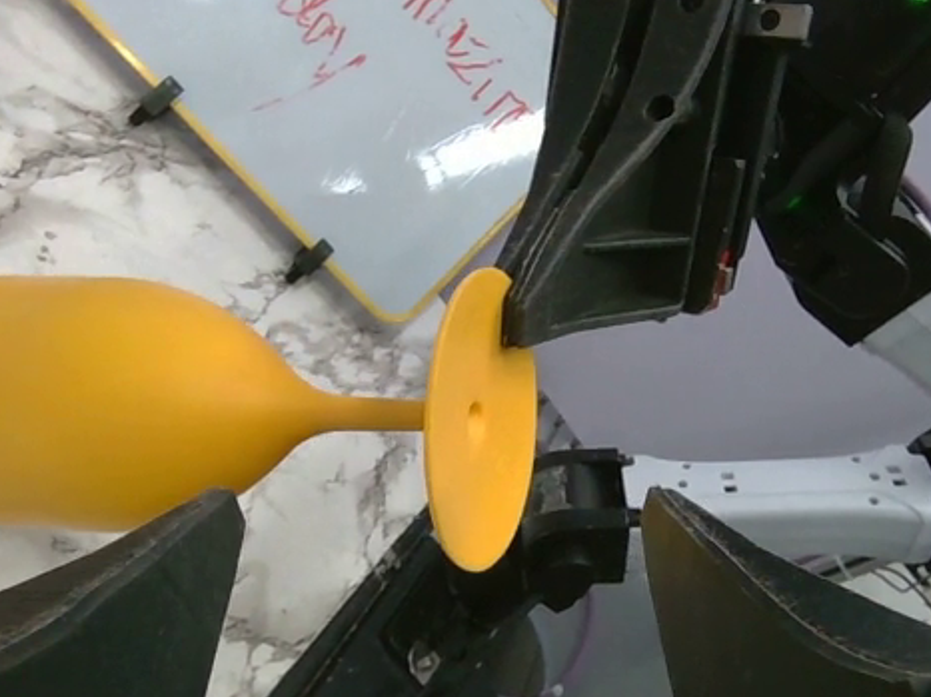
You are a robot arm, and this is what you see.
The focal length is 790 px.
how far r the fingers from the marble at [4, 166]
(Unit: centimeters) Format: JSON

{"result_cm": 41.7}

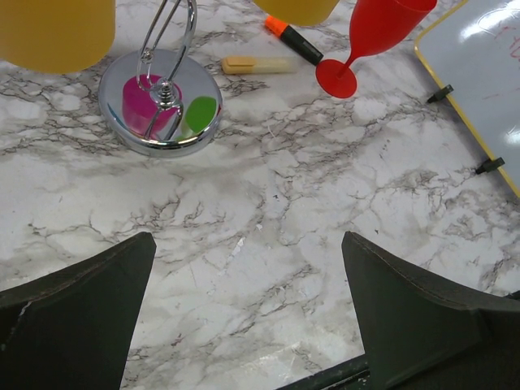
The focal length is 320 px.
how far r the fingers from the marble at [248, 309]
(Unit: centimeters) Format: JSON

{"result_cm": 23.0}

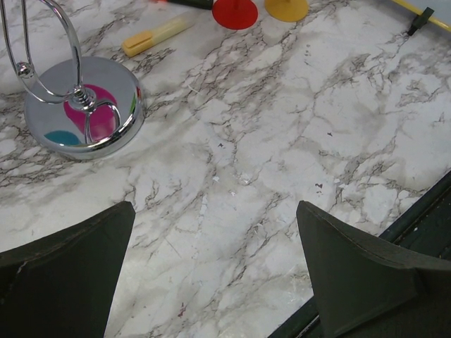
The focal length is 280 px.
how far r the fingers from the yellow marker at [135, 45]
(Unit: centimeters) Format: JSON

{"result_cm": 33.8}

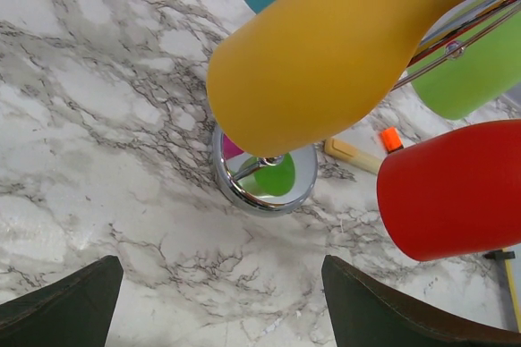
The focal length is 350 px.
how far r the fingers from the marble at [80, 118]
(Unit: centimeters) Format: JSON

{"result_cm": 28.1}

